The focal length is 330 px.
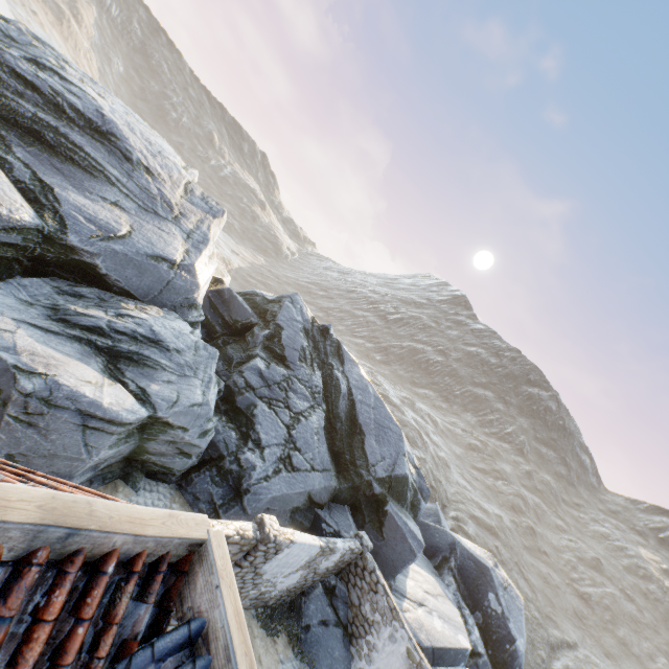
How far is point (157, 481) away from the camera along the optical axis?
10875 millimetres

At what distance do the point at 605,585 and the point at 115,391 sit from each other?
2706 inches

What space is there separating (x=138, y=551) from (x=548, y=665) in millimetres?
42739

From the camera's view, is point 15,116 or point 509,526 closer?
point 15,116

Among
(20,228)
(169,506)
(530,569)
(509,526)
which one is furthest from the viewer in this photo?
(509,526)

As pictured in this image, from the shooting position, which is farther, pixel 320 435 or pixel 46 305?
pixel 320 435

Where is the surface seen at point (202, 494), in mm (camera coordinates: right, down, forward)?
(-4509, 5471, 11406)

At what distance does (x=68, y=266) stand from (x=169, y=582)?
1213 cm

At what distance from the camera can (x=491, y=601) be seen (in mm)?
17391

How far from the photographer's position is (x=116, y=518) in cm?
192

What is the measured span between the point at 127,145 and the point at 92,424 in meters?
12.2

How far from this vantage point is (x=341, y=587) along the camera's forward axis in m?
12.0

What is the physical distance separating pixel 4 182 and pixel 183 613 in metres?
12.4

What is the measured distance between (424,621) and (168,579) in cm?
1562

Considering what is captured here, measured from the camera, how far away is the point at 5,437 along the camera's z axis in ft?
23.1

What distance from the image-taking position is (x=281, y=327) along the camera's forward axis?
17.4 metres

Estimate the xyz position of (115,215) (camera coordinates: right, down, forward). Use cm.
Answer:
(-799, -433, 1221)

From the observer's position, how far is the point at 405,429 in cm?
4106

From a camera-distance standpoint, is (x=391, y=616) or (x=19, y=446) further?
(x=391, y=616)

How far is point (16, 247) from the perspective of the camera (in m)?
9.54

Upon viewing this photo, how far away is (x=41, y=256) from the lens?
405 inches

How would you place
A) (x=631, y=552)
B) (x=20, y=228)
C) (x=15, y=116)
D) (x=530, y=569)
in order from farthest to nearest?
(x=631, y=552) → (x=530, y=569) → (x=15, y=116) → (x=20, y=228)

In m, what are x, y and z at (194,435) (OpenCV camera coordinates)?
(-4.37, 3.16, 10.48)
